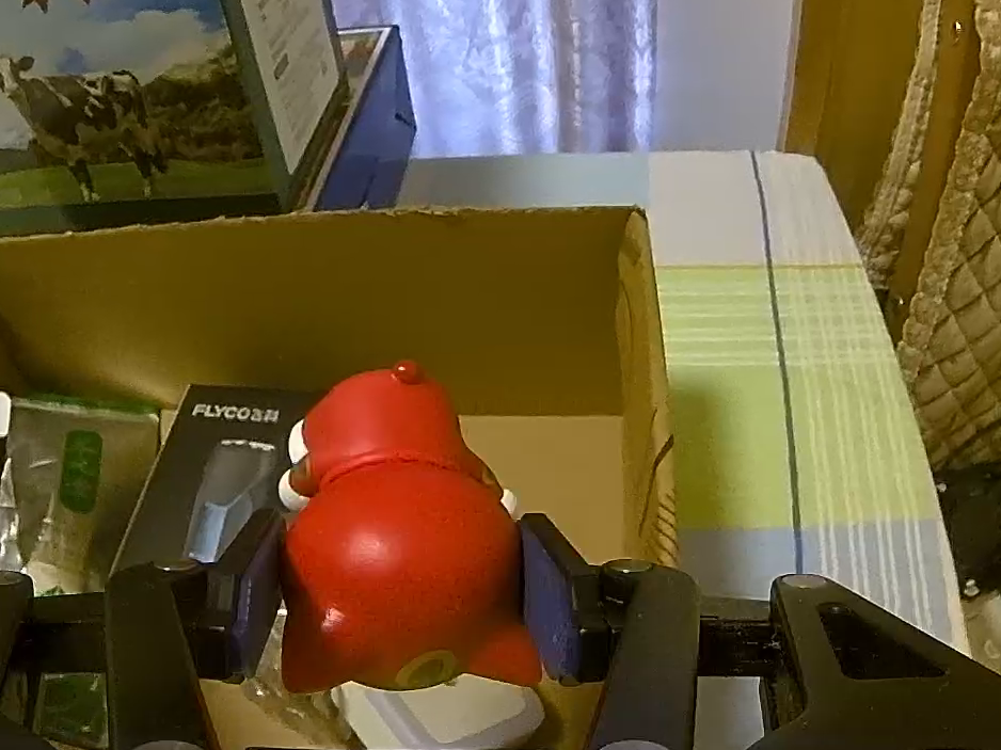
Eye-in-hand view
If this photo were placed immediately to the left of another photo, would the cardboard box at pixel column 83, row 21 be closer to the join than to this photo's outer edge?
(A) no
(B) yes
-> (A)
A person stands in front of the camera, facing it. Which of their hands, left or right, is farther from the cardboard box at pixel column 83, row 21?
(A) left
(B) right
-> (A)
